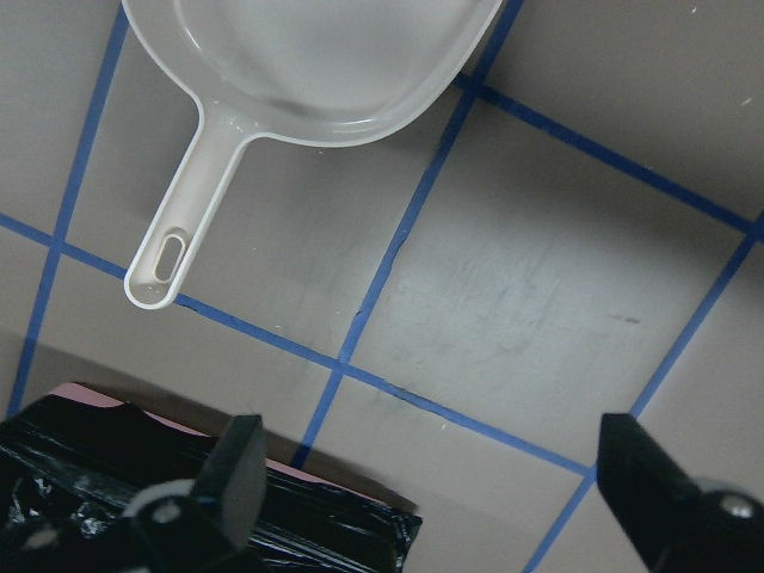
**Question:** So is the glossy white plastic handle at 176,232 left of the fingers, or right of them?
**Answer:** left

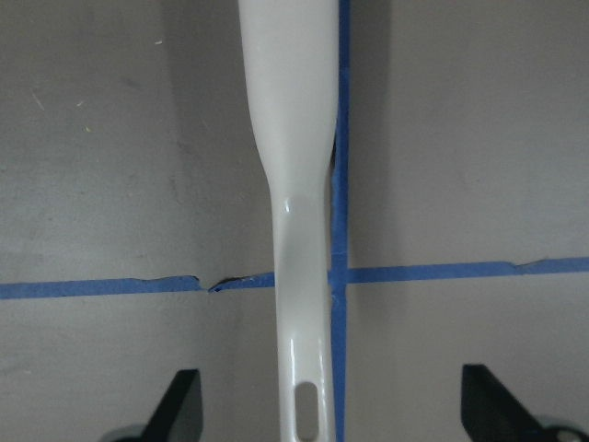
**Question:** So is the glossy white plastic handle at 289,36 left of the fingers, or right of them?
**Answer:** left

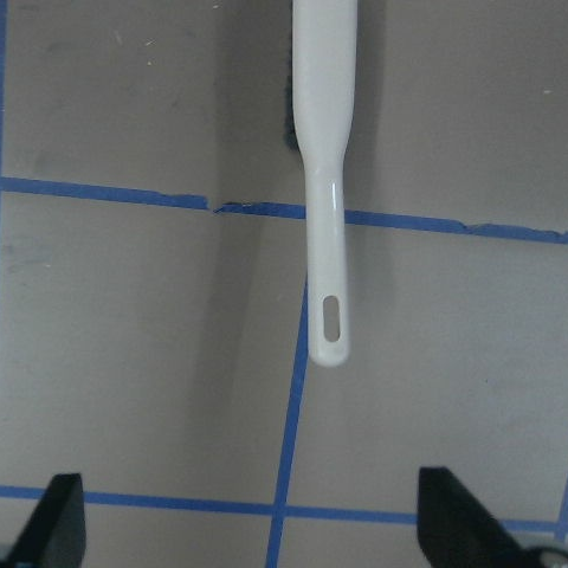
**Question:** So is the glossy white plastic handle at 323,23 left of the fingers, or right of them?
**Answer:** right

